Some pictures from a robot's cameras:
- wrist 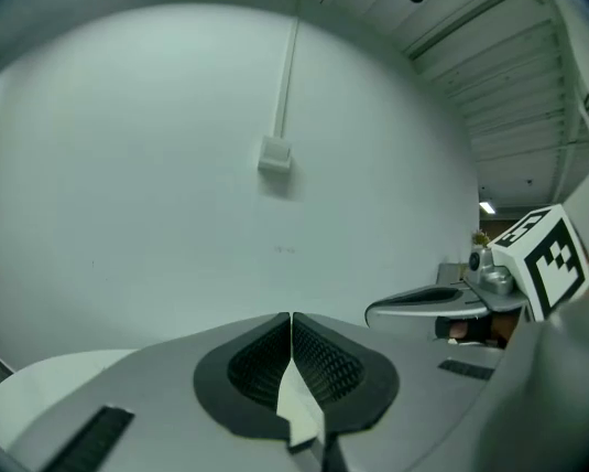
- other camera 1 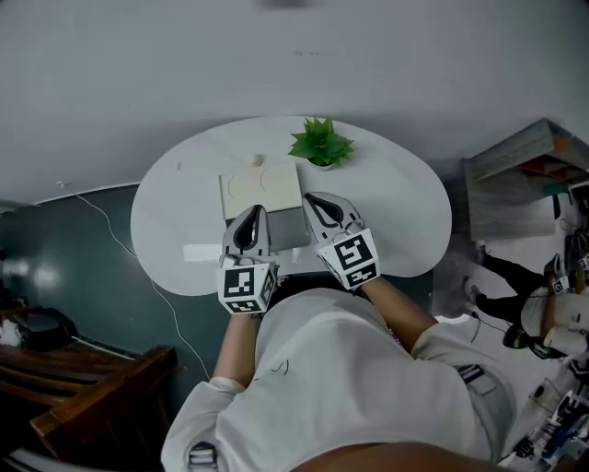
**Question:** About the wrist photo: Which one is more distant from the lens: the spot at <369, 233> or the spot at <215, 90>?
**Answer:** spot at <369, 233>

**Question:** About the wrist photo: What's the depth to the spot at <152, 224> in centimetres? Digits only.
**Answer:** 35.2

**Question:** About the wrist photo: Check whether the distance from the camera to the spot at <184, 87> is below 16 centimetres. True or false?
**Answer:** False

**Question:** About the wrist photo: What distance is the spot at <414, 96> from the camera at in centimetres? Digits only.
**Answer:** 69.9

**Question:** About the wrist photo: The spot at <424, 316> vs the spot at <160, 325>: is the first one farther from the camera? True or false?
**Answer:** False

